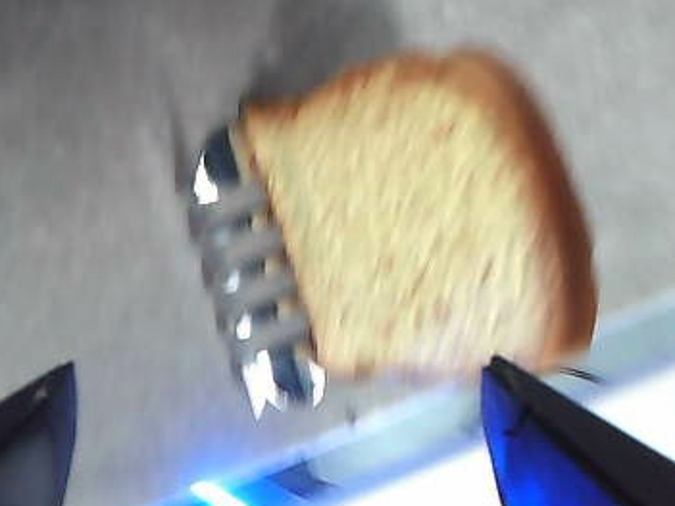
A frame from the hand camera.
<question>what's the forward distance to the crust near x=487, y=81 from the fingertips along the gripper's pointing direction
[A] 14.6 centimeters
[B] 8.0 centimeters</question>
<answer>[A] 14.6 centimeters</answer>
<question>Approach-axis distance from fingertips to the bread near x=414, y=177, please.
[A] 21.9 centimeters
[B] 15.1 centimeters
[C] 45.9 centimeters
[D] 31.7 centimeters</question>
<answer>[B] 15.1 centimeters</answer>
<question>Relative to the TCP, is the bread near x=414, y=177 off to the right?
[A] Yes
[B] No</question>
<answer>[A] Yes</answer>
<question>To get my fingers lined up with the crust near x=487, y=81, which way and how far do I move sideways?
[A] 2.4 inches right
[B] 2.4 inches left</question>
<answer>[A] 2.4 inches right</answer>
